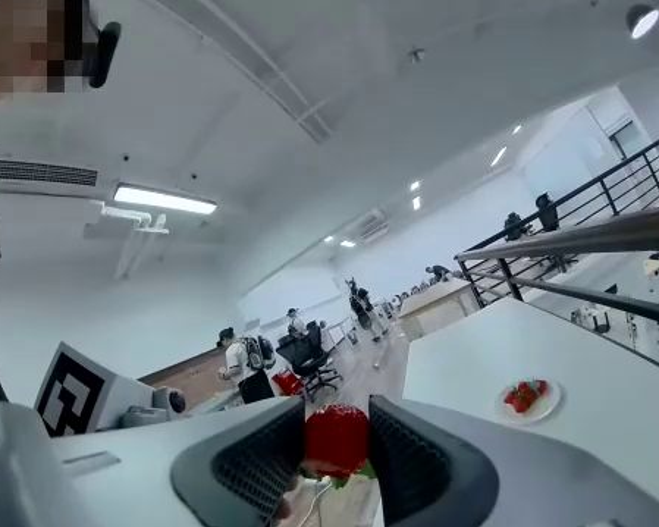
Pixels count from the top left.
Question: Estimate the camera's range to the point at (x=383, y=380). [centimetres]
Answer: around 265.9 cm

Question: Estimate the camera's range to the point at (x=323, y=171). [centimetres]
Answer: around 319.9 cm

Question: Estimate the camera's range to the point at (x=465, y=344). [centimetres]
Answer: around 77.7 cm

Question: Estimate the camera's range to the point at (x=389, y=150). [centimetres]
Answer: around 285.3 cm

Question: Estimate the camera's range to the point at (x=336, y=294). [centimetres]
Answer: around 630.0 cm

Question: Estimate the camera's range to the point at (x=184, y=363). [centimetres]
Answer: around 267.7 cm

